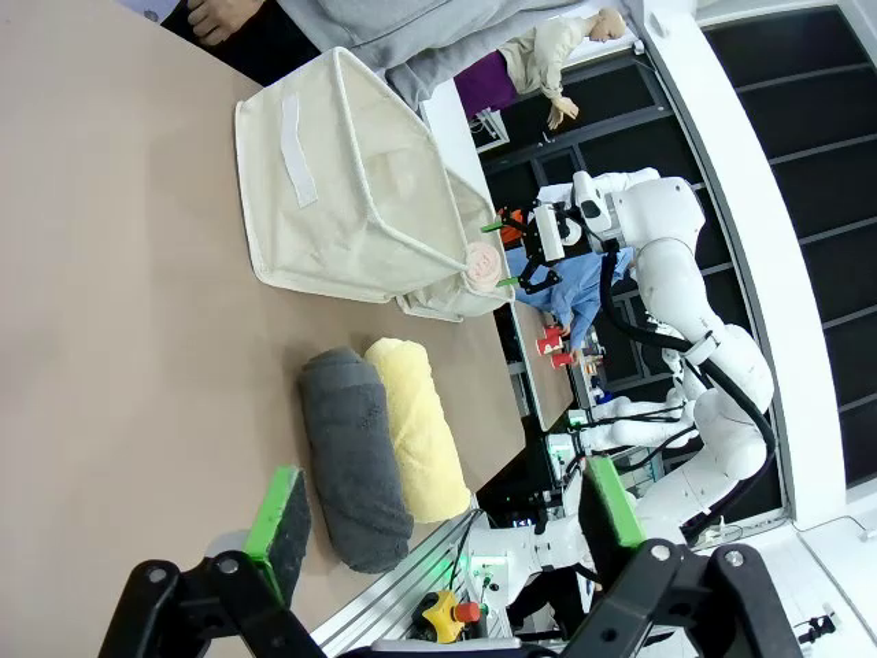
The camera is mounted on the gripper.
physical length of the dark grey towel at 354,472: 0.208 m
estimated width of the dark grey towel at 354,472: 0.079 m
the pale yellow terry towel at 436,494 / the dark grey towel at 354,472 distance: 0.155 m
